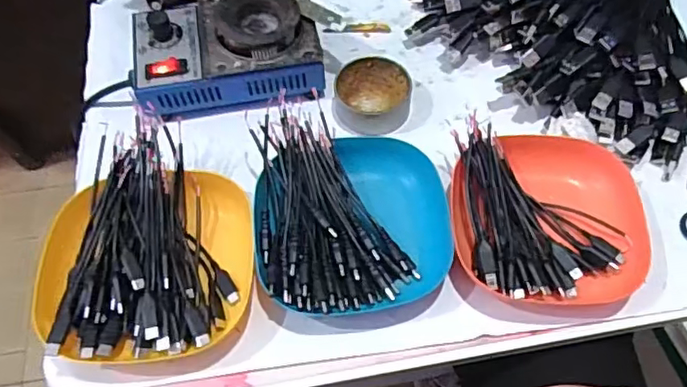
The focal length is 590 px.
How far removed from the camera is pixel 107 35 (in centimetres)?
56.5

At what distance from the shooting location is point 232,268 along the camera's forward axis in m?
0.436

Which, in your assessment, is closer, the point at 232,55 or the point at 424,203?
the point at 424,203

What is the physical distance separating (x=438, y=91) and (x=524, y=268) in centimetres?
18.9

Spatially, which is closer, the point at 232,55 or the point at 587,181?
the point at 587,181

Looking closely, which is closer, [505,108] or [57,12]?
[505,108]

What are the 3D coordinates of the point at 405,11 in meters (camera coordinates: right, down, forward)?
(0.061, -0.174, 0.571)

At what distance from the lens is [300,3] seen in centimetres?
51.1

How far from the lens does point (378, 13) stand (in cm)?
57.4

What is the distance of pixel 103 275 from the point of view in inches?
16.14

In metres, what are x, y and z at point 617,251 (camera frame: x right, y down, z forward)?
(0.201, 0.042, 0.417)

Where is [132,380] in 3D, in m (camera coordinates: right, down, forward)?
(-0.138, 0.123, 0.402)

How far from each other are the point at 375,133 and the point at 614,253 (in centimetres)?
21.2

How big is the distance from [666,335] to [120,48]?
2.231 ft

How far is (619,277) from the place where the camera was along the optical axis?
0.408m

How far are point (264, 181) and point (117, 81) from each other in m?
0.184

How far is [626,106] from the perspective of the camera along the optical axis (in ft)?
1.512

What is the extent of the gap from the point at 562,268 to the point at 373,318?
5.44 inches

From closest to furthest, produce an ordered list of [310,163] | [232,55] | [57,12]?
[310,163]
[232,55]
[57,12]

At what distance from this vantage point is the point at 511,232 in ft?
1.362

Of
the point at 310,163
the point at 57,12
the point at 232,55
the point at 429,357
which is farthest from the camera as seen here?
the point at 57,12

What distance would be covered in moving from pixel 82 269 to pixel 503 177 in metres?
0.301

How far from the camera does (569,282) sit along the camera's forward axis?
40.3 centimetres
